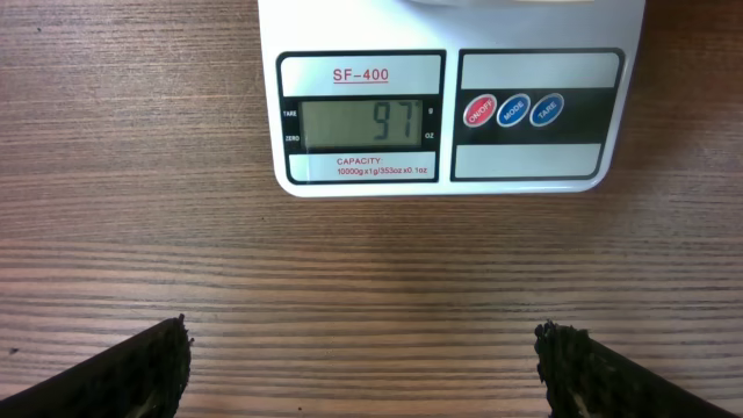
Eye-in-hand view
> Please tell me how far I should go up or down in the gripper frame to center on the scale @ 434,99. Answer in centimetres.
up 4
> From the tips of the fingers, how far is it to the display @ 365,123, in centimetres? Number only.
10
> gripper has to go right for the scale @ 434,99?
Yes
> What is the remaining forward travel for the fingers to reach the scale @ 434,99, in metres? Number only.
0.09
